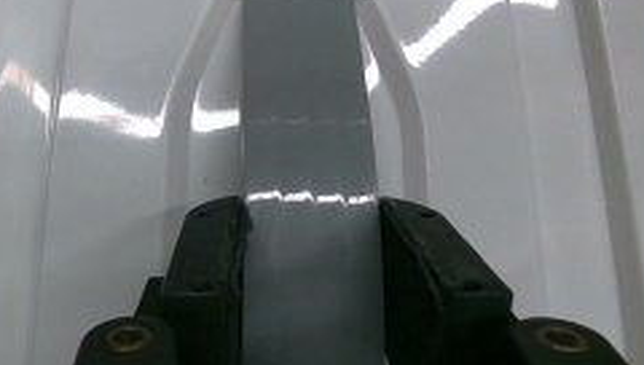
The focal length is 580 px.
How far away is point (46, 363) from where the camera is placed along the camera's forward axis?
0.113 meters

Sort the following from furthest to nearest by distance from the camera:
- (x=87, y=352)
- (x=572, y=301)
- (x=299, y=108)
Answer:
(x=572, y=301), (x=299, y=108), (x=87, y=352)

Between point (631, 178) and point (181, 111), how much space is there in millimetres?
107

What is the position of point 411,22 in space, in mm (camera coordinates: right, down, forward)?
(22, -39, 149)

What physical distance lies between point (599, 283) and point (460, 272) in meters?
0.075

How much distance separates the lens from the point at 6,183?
0.121 m

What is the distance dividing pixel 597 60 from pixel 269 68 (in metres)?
0.087

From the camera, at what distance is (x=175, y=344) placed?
2.68 inches

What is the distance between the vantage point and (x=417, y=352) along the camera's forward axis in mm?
83

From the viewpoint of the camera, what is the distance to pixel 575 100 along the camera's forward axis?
151 mm

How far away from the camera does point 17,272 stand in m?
0.117

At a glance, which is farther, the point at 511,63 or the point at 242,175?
the point at 511,63

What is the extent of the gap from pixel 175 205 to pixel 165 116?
21 millimetres

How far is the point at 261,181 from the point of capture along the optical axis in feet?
0.334

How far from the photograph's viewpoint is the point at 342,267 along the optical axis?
0.098 m

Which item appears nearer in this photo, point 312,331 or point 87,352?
point 87,352

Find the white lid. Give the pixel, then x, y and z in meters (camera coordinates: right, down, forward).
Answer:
(25, 232), at (-0.064, 0.011, 0.120)

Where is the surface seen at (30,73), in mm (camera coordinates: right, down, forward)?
(-67, -25, 129)
